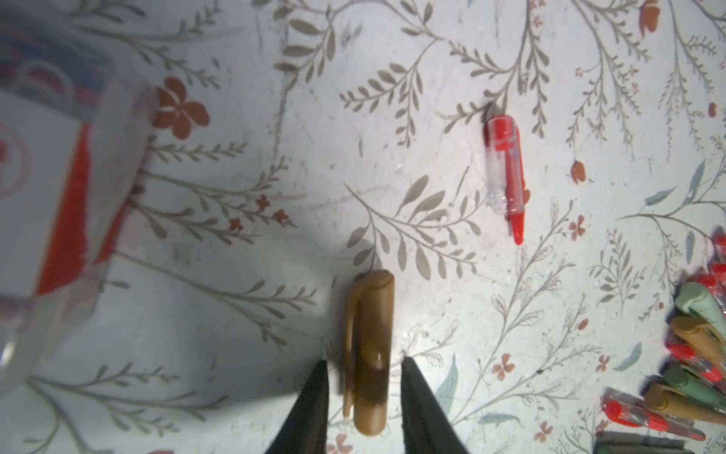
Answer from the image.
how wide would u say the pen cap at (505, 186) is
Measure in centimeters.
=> 1.3 centimeters.
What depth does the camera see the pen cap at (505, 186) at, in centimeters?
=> 10.5 centimeters.
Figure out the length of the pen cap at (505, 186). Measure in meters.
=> 0.038 meters.
